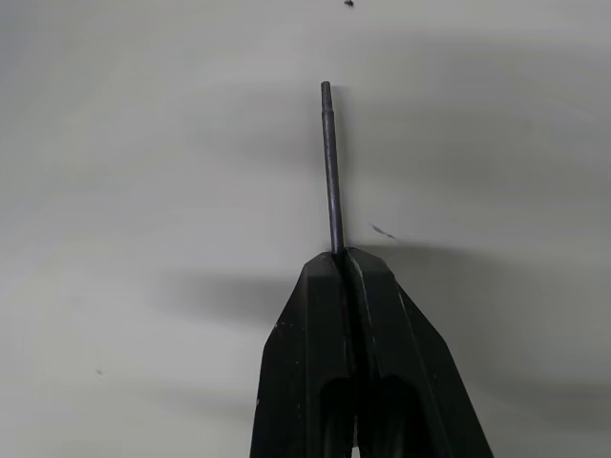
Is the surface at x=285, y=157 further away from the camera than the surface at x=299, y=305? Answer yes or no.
Yes.
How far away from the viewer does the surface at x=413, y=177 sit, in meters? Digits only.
0.107
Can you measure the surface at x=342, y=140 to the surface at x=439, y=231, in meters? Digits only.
0.038
